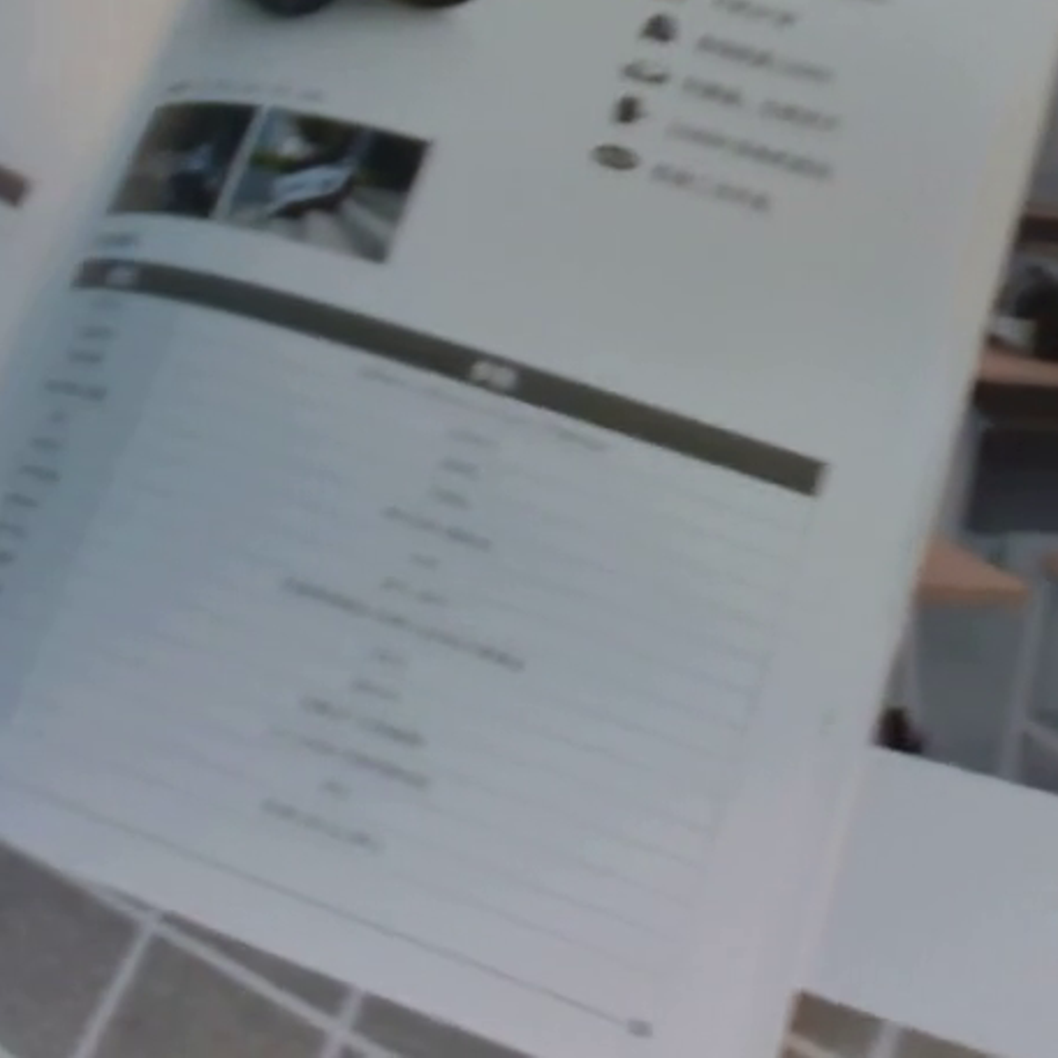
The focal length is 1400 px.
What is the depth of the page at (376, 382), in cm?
29.8
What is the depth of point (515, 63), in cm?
29.8
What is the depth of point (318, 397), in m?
0.285
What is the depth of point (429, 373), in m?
0.281
